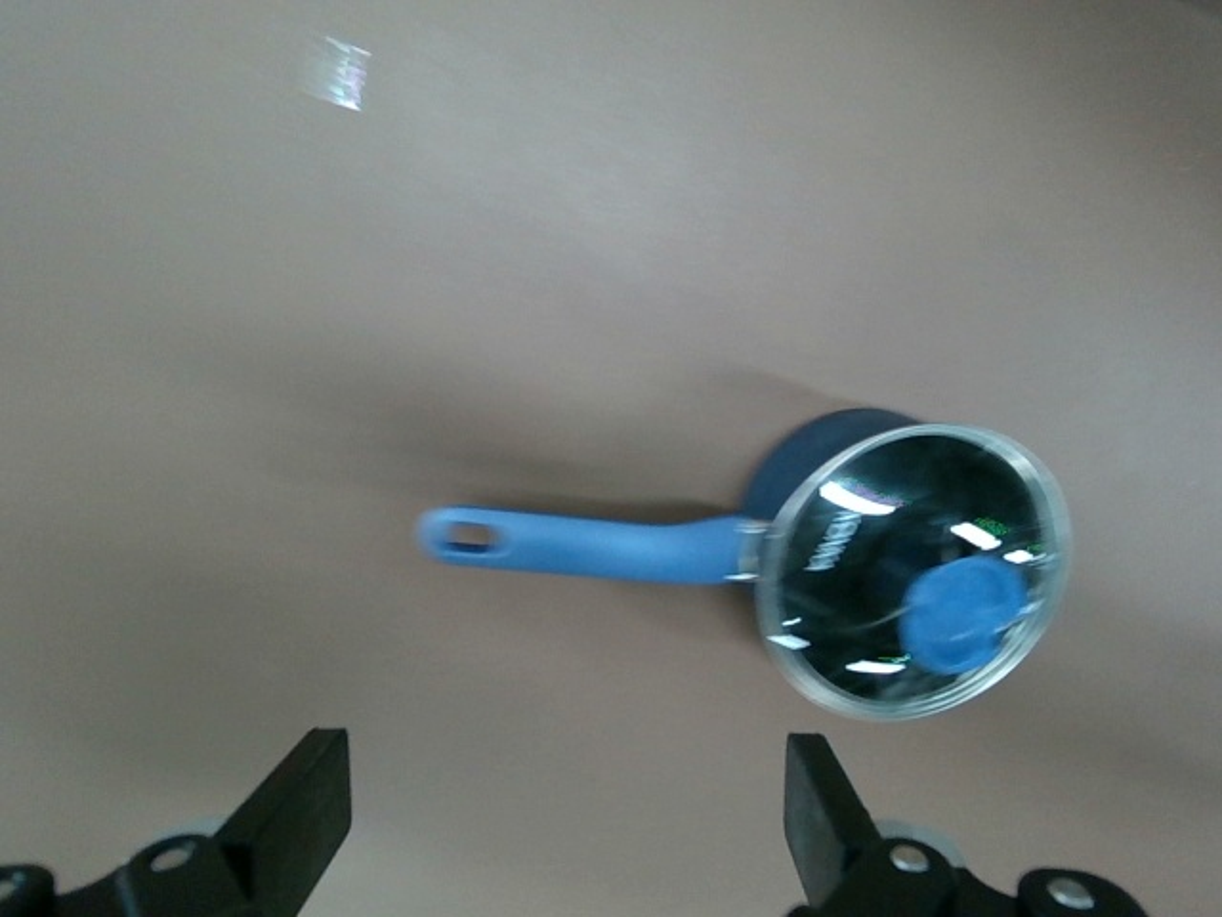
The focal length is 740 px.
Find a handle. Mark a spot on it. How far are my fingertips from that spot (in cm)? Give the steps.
Where the fingertips would meet: at (570, 746), depth ≈ 16.4 cm
Handle: at (468, 535), depth ≈ 38.9 cm
Forward = object depth − fingertip depth = 38.9 − 16.4 = 22.5 cm
Right of the fingertips ≈ -6.8 cm
Down from the fingertips ≈ -2.6 cm
Straight-line distance = √(forward² + right² + down²) = √(22.5² + (-6.8)² + (-2.6)²) = 23.6 cm
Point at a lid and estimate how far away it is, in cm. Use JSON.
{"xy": [881, 530], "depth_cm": 39.8}
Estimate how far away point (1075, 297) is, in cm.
46.1
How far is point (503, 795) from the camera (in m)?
0.505
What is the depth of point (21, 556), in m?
0.429
